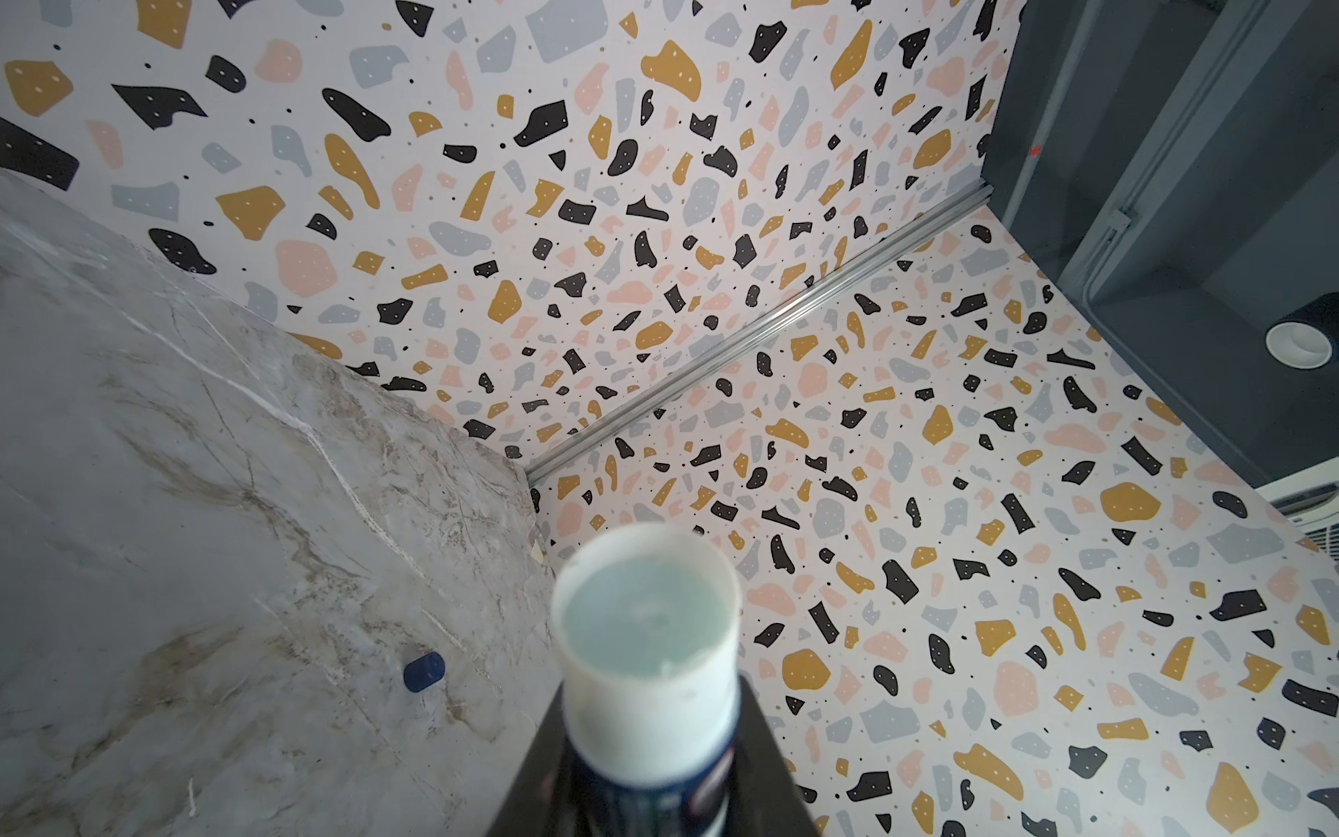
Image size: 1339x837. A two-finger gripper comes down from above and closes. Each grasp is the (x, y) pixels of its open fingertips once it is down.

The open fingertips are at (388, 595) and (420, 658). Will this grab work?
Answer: No

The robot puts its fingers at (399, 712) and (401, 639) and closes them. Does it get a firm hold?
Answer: No

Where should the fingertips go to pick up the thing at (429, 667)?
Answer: [[409, 650], [428, 700]]

